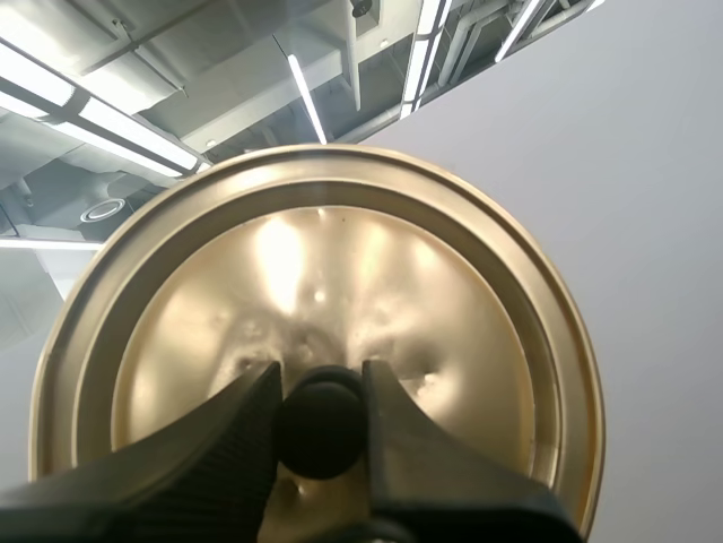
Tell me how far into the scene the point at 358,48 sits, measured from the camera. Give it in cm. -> ~342.9cm
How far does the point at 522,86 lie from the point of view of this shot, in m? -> ~0.394m
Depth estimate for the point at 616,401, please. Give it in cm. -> ~39.8cm
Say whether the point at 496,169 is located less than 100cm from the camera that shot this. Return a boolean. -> true
